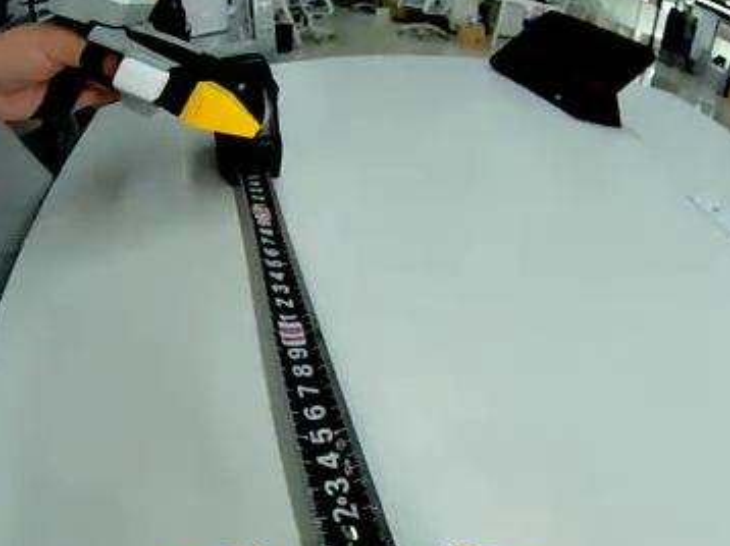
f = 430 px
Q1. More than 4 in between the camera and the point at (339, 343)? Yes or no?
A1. yes

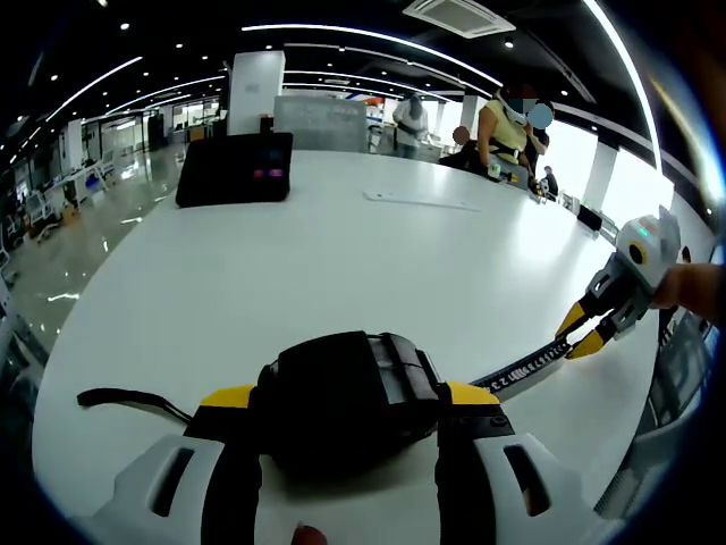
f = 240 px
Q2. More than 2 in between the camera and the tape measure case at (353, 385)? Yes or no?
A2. yes

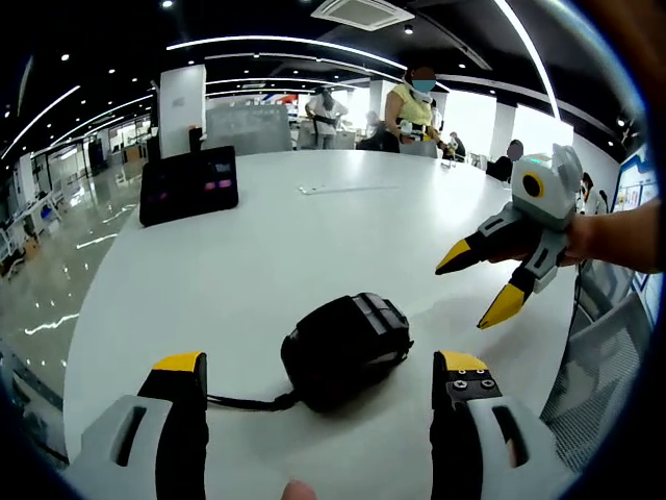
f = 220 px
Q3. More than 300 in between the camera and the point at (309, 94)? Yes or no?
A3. no

